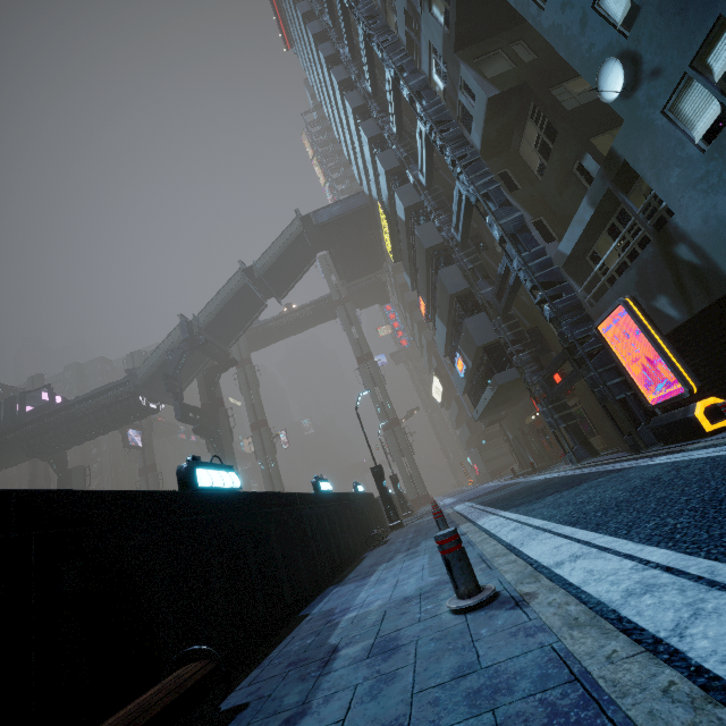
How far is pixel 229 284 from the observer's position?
110ft

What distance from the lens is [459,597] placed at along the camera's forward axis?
3.15 meters

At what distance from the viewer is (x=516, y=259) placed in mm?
11719

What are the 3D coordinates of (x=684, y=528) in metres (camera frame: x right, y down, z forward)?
(2.68, 1.37, 3.02)

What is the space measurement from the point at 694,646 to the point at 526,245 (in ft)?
39.2

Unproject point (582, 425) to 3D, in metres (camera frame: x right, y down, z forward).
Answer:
(10.50, 3.01, 17.36)

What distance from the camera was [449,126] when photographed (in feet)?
46.0

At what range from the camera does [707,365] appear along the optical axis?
9148mm

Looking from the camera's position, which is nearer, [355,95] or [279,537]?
[279,537]

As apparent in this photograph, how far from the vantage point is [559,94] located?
13.2 metres

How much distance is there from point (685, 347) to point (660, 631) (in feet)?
34.7

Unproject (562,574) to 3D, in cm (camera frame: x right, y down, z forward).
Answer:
(172, 183, 314)

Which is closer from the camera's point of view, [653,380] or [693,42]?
[693,42]

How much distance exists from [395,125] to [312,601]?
70.4 ft

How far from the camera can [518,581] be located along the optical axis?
10.5 ft

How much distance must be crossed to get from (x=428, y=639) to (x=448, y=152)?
49.1ft

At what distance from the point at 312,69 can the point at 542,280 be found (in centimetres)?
3546

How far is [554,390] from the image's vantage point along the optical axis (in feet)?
43.8

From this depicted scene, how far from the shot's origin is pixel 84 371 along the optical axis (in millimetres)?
77000

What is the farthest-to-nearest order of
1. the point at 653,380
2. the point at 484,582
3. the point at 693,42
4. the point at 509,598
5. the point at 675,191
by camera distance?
the point at 653,380 → the point at 675,191 → the point at 693,42 → the point at 484,582 → the point at 509,598

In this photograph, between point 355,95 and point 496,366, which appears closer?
point 496,366

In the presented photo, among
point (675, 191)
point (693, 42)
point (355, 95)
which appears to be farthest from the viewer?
point (355, 95)

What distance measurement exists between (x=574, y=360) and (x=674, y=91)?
6436mm
